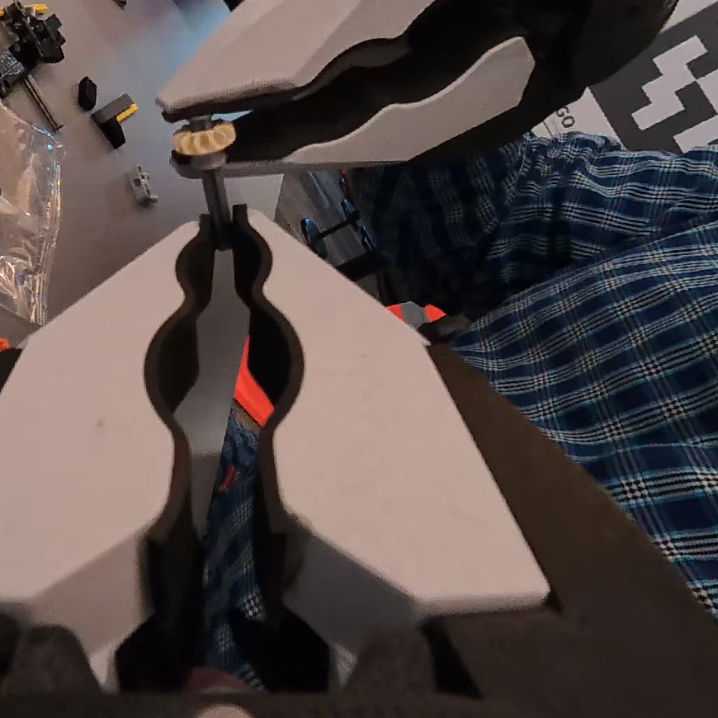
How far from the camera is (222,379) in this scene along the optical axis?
0.39 meters

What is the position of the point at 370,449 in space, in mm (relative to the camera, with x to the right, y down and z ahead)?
(0, 10, 82)

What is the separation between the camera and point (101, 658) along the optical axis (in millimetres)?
72

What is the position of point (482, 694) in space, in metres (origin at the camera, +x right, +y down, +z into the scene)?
(0.009, 0.028, 0.063)

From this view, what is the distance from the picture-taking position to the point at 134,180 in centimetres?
37.0

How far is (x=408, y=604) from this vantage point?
0.222ft

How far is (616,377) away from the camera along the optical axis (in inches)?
13.39

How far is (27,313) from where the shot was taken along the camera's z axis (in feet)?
0.81

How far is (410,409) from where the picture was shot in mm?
88

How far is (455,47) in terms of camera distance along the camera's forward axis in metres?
0.16

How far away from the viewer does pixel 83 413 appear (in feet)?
0.26
